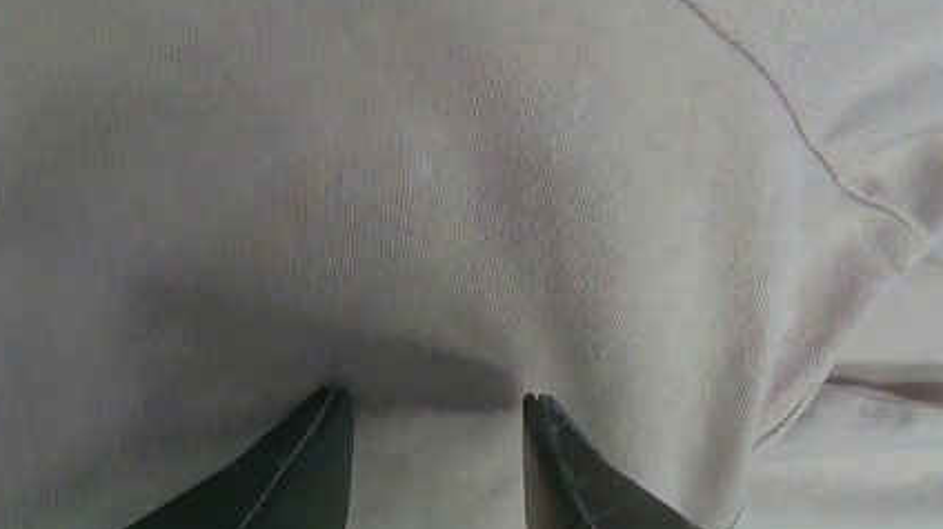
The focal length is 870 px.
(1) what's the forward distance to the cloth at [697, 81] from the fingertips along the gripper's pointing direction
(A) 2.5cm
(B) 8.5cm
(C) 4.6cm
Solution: C
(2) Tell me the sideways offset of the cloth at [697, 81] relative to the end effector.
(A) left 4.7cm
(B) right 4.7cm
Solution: B
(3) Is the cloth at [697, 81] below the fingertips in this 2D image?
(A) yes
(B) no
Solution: B
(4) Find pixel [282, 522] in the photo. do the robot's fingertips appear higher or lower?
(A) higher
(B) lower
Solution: A
